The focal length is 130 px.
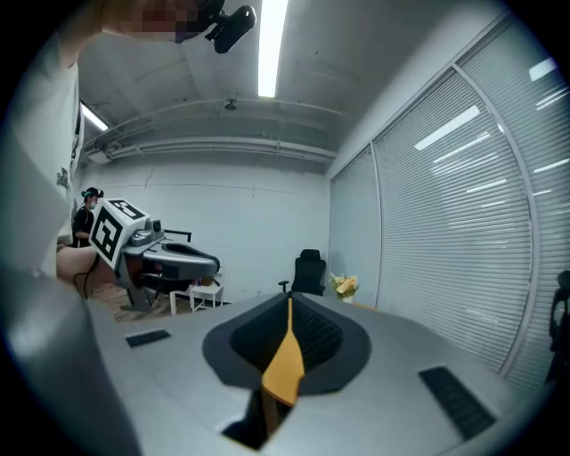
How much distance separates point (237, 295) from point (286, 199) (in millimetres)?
1886

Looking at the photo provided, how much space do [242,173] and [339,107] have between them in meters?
2.159

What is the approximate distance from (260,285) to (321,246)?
1261mm

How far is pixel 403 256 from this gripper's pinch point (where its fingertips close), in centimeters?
115.0

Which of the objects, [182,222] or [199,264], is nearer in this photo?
[199,264]

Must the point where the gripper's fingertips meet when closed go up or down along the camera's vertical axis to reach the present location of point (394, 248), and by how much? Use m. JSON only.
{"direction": "down", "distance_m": 0.132}

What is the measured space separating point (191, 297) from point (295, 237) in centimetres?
188.5

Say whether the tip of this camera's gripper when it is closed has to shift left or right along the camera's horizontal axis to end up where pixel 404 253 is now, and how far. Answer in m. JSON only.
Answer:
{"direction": "right", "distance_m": 0.887}

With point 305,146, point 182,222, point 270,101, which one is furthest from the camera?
point 182,222

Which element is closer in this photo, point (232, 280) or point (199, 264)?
point (199, 264)

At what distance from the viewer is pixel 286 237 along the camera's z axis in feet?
7.476

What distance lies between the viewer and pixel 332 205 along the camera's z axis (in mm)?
2117

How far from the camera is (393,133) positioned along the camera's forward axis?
900mm

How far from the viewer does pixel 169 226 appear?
6.914 ft

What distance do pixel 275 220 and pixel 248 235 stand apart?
0.524m

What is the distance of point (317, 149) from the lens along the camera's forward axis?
197.6 cm

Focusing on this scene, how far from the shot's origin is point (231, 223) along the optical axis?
222.0 centimetres

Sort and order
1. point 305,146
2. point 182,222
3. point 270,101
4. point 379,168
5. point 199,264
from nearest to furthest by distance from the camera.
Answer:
1. point 199,264
2. point 379,168
3. point 270,101
4. point 305,146
5. point 182,222

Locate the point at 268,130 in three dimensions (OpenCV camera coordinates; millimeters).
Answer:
(-372, -1838, 2281)

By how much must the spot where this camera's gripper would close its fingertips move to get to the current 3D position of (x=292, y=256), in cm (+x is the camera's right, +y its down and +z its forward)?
(8.9, 48.7, 214.7)

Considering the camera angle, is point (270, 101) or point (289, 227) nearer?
point (270, 101)

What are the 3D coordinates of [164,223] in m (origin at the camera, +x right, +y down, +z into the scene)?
(-2.420, -0.025, 2.096)

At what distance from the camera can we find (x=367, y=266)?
1.209 metres

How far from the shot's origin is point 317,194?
2422 mm

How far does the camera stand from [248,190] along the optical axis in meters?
2.310

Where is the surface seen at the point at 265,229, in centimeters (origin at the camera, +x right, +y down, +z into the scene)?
(-37.2, 6.9, 226.2)
